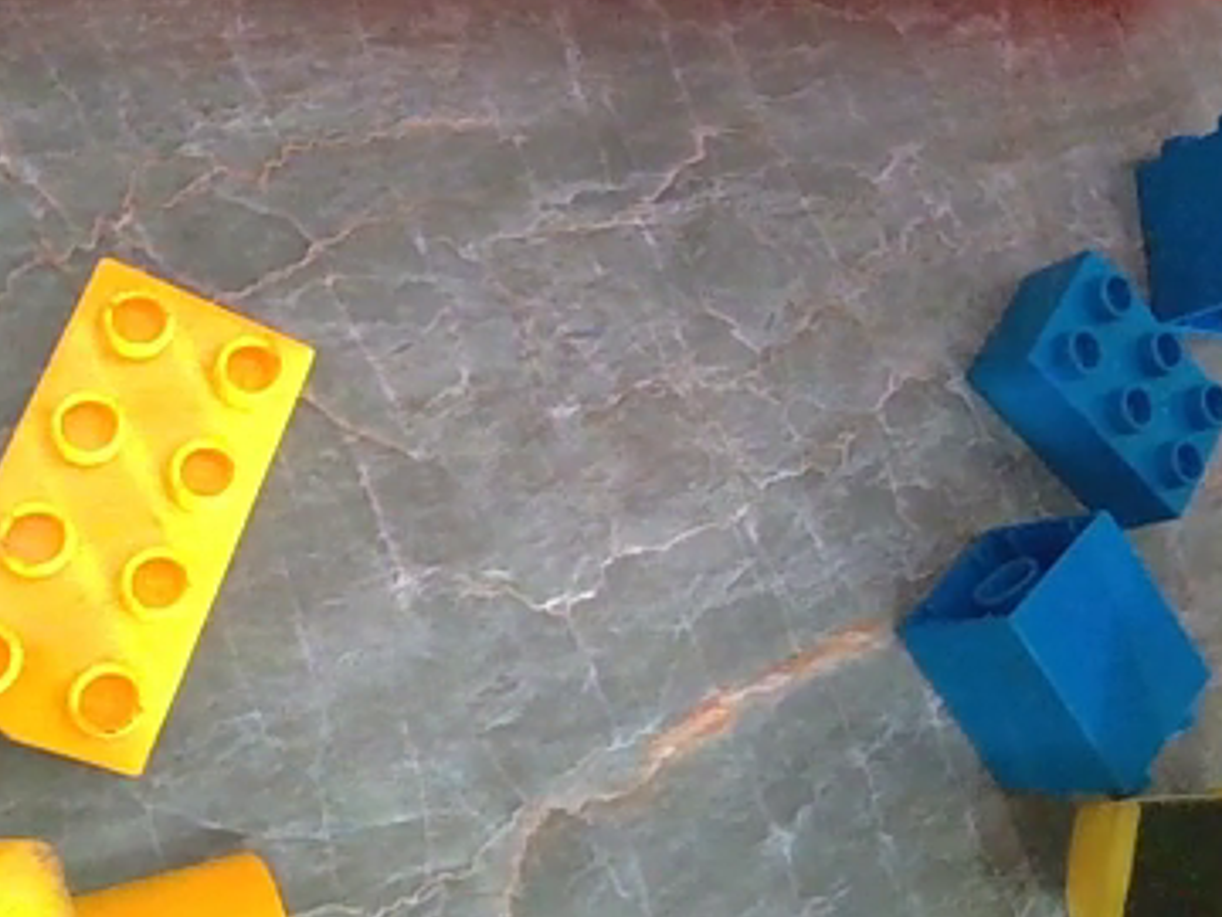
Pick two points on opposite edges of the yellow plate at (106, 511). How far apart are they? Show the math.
Real size ≈ 6.3 cm
Edge pixels: (11, 740), (202, 300)
Size in pixels = √((202 - 11)² + (740 - 300)²) = 480 px
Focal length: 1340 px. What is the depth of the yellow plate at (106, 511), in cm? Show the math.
Depth = focal length · real size / size in pixels = 1340 · 6.3 / 480 = 17.6 cm
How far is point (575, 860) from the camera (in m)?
0.209
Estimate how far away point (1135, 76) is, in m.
0.314
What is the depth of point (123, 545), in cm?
17.7
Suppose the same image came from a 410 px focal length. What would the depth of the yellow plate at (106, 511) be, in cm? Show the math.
Depth = focal length · real size / size in pixels = 410 · 6.3 / 480 = 5.4 cm
